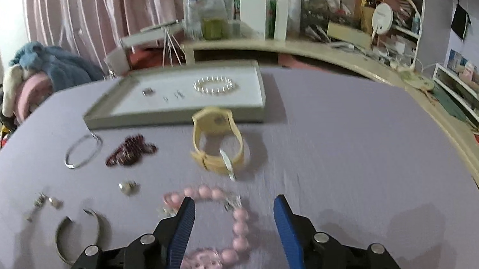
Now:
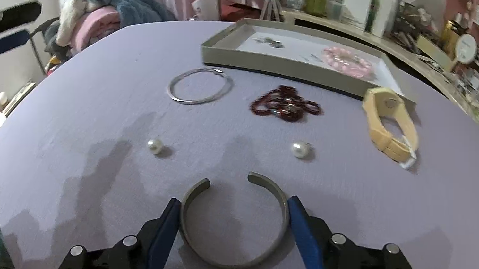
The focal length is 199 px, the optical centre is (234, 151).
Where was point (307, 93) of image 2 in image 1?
[151, 136]
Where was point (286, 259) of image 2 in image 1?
hidden
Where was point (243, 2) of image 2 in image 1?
[156, 43]
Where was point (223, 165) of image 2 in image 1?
[84, 208]
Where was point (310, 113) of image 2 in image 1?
[148, 153]
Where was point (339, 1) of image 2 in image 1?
[238, 18]
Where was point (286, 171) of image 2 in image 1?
[116, 205]
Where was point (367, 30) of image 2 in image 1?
[270, 37]
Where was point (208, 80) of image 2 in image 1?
[88, 144]
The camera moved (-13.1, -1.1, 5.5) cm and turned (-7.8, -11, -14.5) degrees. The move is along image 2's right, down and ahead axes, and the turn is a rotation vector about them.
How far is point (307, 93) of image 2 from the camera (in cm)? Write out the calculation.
Match in image 1: (151, 136)
Lens distortion: too large to triangulate
Depth by eye ≈ 20.5 cm
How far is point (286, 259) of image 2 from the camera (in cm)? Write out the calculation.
Match in image 1: hidden, so can't triangulate
Depth by eye ≈ 10.2 cm
